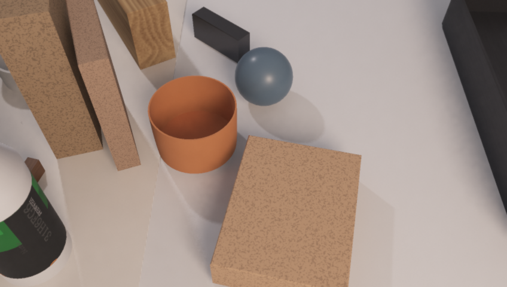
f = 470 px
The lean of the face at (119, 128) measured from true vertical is 0°.
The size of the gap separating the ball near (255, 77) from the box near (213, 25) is 27 mm.
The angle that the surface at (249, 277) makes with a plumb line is 0°.
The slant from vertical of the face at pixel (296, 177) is 90°.
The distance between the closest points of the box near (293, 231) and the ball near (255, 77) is 50 mm.
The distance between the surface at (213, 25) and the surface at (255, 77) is 104 mm.
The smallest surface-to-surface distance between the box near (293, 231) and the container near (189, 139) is 14 mm.
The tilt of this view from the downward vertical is 38°.
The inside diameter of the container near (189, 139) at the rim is 73 mm.
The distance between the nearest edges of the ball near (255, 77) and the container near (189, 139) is 20 mm.
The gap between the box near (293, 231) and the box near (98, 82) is 92 mm.
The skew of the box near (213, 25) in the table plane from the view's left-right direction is 41°.
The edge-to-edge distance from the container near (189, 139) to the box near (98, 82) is 17 mm.
